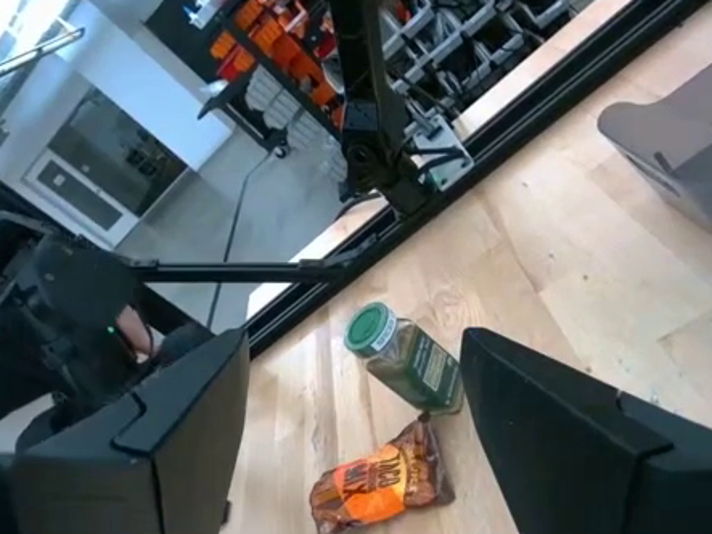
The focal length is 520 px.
Query: Quick one: the small jar narrower than 86 millimeters? Write 1 for yes and 0 for no.
Result: 1
Query: Which vertical direction in the frame gets the orange ramen packet over to the small jar?
Result: Up.
